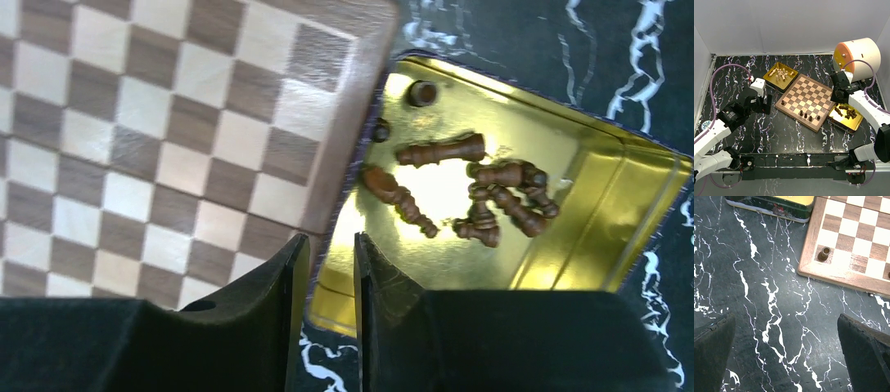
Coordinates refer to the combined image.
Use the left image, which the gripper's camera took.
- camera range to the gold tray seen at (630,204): 22 cm
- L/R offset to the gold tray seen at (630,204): Right 18 cm
